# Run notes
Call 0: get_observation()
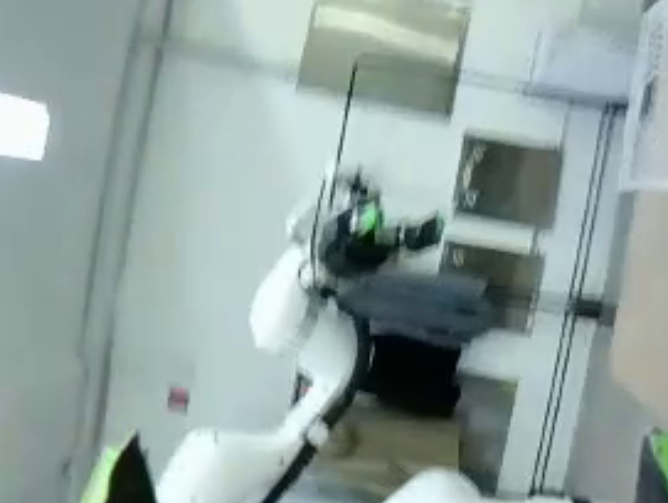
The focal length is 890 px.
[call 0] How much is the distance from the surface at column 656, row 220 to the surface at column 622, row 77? Around 3.01 meters.
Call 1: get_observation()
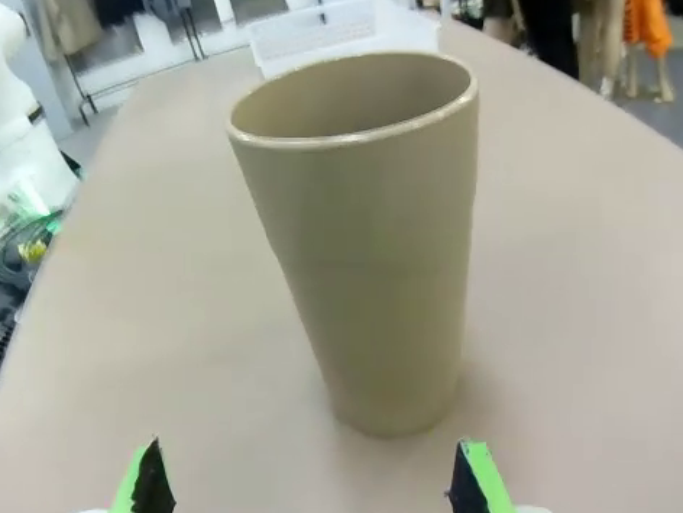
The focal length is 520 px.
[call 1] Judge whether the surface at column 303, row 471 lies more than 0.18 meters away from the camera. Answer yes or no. yes
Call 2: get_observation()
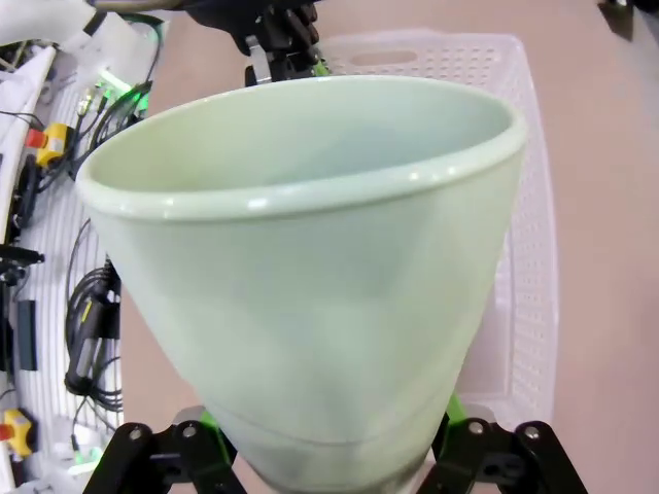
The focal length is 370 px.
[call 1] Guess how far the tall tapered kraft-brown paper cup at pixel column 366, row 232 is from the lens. Maybe 0.16 meters.
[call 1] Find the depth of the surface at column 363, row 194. About 0.15 meters from the camera.
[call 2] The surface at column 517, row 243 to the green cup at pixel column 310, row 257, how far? The distance is about 0.27 meters.
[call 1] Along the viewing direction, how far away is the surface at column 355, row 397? I'd say 0.22 meters.
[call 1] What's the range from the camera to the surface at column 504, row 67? It's roughly 0.62 meters from the lens.
